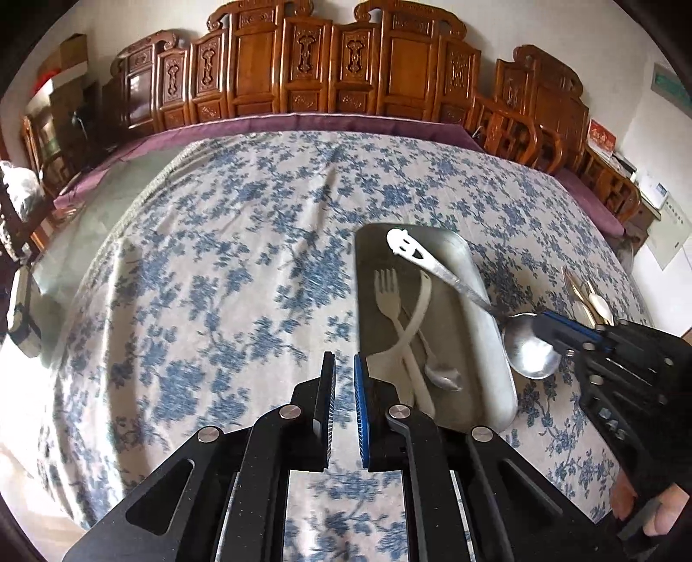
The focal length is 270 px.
Tell me which of pixel x=487, y=472 and pixel x=387, y=92 sits nearer to the lens. Format: JSON
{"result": "pixel x=487, y=472"}
Tell me which of pixel x=257, y=276 and pixel x=373, y=445 sits nearer to the lens. Format: JSON
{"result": "pixel x=373, y=445"}
Tell me which of pixel x=219, y=242 and pixel x=283, y=385 sits nearer to the lens. Format: JSON
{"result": "pixel x=283, y=385"}
From the camera, how far is pixel x=343, y=437 (millimeters)? No need to be exact. Format: JSON
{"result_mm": 192}
In three-dimensional space, how far apart are pixel x=343, y=437 and pixel x=283, y=385 (millimeters)? No need to be exact. Format: JSON
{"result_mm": 67}
Length of the straight line joining pixel x=373, y=445 and pixel x=487, y=472 (millimeters)? No need to be exact. Format: JSON
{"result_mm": 34}
